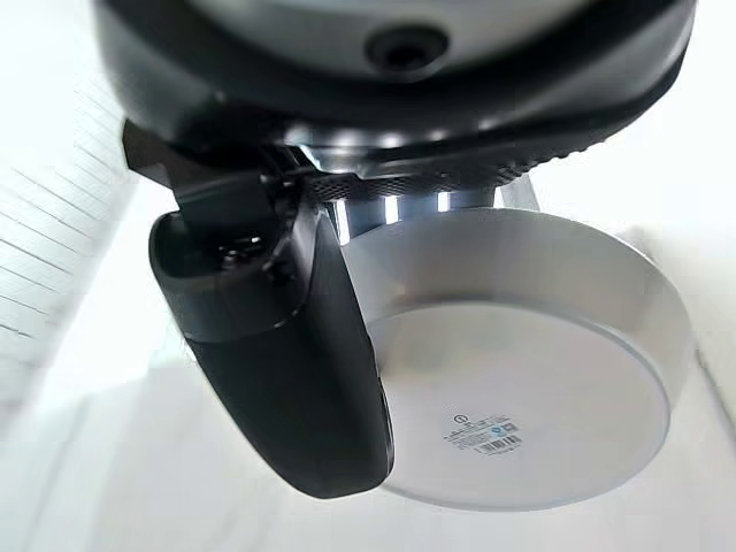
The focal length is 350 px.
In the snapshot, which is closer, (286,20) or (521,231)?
(286,20)

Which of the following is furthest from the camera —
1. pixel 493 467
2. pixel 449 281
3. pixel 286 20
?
pixel 493 467

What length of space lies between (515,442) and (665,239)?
2.232ft

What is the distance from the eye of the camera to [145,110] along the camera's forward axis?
0.167 feet

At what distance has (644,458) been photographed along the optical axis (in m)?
0.124

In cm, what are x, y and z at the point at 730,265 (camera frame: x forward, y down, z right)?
(40.7, -2.8, 43.6)

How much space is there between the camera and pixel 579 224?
0.342ft

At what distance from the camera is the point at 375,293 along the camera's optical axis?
3.99 inches

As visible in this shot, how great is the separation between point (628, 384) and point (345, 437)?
0.307 feet

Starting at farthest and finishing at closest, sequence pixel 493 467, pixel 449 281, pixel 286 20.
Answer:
pixel 493 467
pixel 449 281
pixel 286 20

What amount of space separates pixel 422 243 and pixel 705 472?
646mm

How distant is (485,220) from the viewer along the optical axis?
0.098m

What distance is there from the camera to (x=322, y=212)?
6.7 centimetres

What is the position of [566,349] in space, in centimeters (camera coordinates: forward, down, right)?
(10.3, 1.8, 6.0)

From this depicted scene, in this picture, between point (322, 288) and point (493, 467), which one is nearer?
point (322, 288)

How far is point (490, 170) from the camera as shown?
2.86 inches

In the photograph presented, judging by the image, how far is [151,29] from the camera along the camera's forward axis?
0.139 ft

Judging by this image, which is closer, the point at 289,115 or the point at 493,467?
the point at 289,115

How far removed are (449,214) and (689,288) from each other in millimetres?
679

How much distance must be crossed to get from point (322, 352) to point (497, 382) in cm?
7.1

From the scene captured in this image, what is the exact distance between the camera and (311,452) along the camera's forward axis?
73 millimetres

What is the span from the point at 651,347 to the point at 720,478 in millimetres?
585

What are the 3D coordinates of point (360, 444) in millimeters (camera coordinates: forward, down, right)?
(78, 35, -1)
